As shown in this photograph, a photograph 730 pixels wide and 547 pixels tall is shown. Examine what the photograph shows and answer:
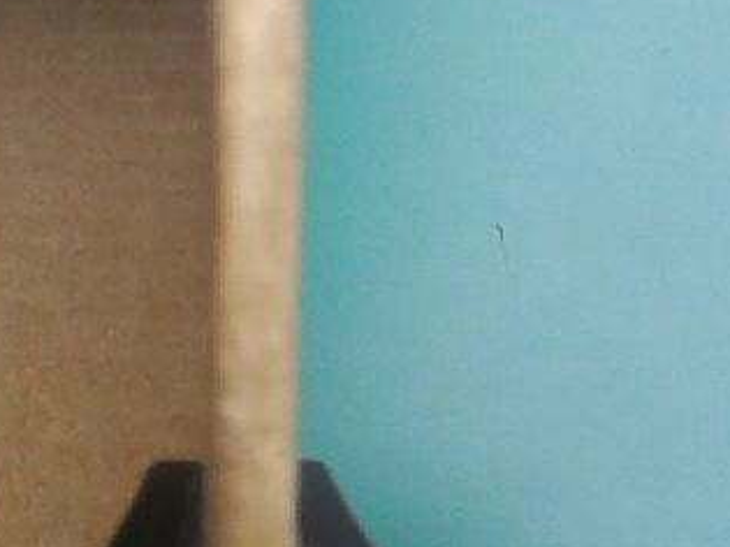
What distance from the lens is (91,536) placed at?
0.166m

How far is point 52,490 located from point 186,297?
0.035 metres

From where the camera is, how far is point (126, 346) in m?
0.165

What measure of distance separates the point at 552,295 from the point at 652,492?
0.225 ft

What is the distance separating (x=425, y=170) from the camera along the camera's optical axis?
1.342 ft

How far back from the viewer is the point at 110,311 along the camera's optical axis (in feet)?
0.539

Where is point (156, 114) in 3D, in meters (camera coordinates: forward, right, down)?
(0.164, -0.030, -0.023)

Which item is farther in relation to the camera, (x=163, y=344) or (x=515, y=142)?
(x=515, y=142)

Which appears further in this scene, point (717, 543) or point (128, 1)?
point (717, 543)

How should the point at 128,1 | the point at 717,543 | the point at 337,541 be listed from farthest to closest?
1. the point at 717,543
2. the point at 128,1
3. the point at 337,541

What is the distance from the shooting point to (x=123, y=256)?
0.538 feet

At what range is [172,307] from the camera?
0.540ft

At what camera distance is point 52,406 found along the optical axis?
165 mm

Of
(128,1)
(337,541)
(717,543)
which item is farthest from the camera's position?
(717,543)

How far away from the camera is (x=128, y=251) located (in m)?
0.164

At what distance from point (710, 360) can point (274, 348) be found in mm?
325

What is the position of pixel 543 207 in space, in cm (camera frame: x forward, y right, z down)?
(39.9, 6.0, -2.3)

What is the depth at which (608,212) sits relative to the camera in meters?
0.395

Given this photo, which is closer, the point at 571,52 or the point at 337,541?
the point at 337,541

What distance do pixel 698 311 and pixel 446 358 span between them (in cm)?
8.0

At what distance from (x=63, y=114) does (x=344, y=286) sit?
0.239 m

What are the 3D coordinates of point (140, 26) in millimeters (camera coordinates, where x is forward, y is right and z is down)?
(163, -33, -36)
